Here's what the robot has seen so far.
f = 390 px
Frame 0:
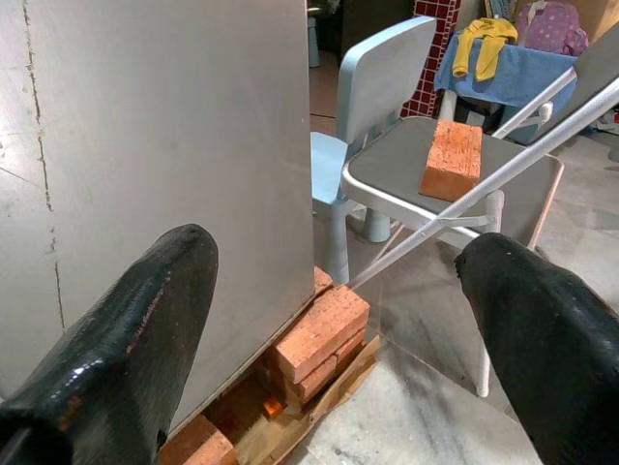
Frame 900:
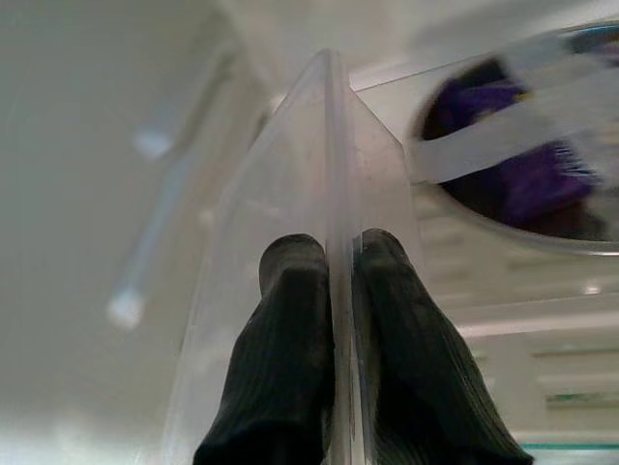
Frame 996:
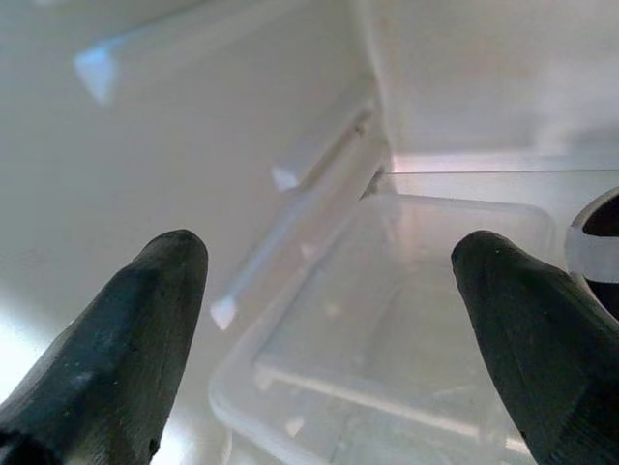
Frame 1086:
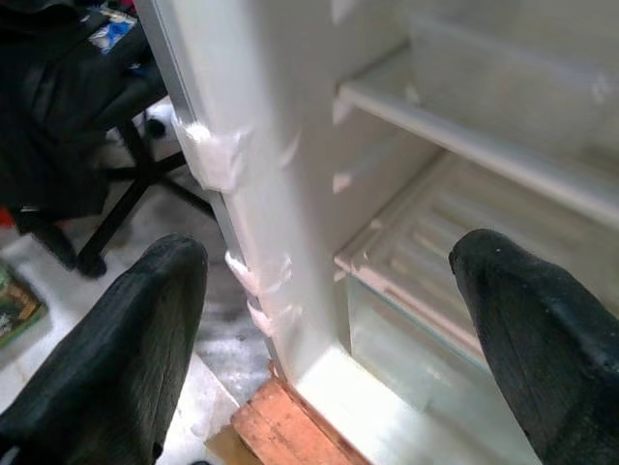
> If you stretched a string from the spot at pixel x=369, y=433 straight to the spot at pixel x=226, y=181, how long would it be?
391 millimeters
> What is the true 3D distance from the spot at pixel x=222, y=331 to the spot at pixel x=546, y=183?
739 millimeters
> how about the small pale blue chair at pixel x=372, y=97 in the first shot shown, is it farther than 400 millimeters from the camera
yes
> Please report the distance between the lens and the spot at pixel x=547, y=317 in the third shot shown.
66 millimeters
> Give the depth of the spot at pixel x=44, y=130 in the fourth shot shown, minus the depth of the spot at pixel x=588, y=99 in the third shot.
263 millimeters
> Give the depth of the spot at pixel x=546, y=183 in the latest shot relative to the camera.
181 millimeters
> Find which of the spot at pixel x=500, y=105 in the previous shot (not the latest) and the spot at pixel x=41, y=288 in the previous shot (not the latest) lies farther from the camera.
the spot at pixel x=500, y=105 in the previous shot (not the latest)
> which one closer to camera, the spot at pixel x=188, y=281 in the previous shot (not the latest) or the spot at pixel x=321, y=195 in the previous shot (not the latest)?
the spot at pixel x=188, y=281 in the previous shot (not the latest)
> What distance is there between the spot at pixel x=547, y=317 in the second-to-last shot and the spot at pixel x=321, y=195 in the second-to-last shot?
235 millimeters
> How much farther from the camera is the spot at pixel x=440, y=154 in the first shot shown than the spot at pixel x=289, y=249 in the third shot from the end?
645 millimeters
